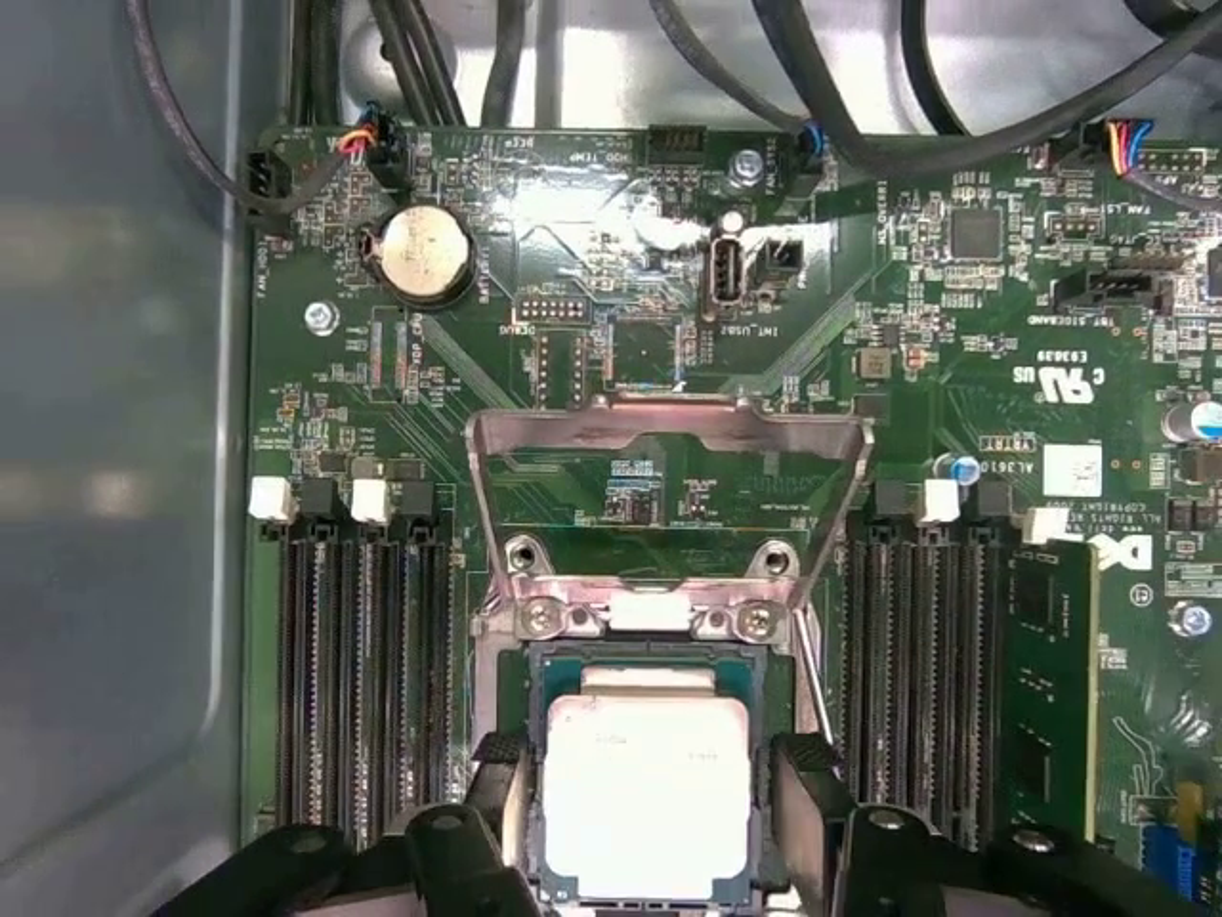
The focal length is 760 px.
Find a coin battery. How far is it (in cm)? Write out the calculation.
Pixel: (424, 251)
Opposite edges: (396, 210), (445, 304)
Size in the image = sqrt((445 - 396)**2 + (304 - 210)**2) = 106 px
True size ~ 2.3 cm
Depth = focal length * true size / size in the image = 760 * 2.3 / 106 = 16.5 cm
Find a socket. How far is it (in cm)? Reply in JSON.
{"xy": [629, 661], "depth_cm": 16.3}
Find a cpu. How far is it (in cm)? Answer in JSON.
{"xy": [650, 793], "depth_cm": 15.9}
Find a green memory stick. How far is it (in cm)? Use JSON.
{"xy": [1051, 690], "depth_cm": 14.6}
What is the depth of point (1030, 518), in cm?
15.1
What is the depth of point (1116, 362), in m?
0.169
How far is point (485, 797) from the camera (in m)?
0.117
